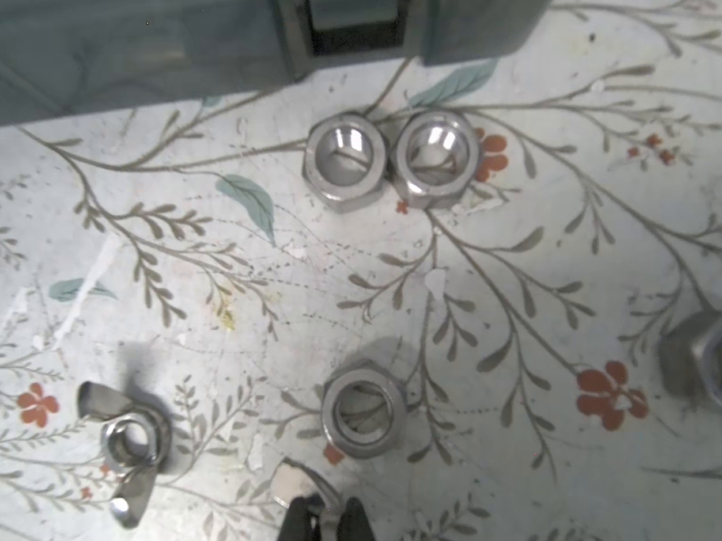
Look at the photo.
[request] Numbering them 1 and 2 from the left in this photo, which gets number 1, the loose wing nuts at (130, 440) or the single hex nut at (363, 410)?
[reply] The loose wing nuts.
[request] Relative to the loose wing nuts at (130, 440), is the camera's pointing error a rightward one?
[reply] Yes.
